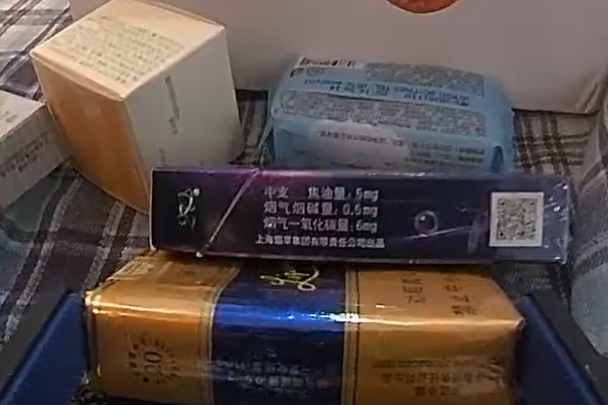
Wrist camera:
[request] to bring the light blue wipes packet at pixel (393,116) to the gold-and-blue carton at pixel (307,343), closer to camera or farther from camera?
(1) closer (2) farther
[reply] (1)
[request] When the light blue wipes packet at pixel (393,116) is moved to the cream cube box at pixel (134,91), does it go right or left in the photo?
(1) right (2) left
[reply] (2)
[request] The gold-and-blue carton at pixel (307,343) stays put; if you carried the cream cube box at pixel (134,91) there, would you move it right or left across the image?
(1) right (2) left
[reply] (1)
[request] With the light blue wipes packet at pixel (393,116) as the fixed target, is the dark blue flat box at pixel (362,217) moved down or up in the image?
(1) down (2) up
[reply] (2)
[request] With the gripper camera view in mind, would the dark blue flat box at pixel (362,217) be narrower than 0.9 cm?
(1) No (2) Yes
[reply] (1)
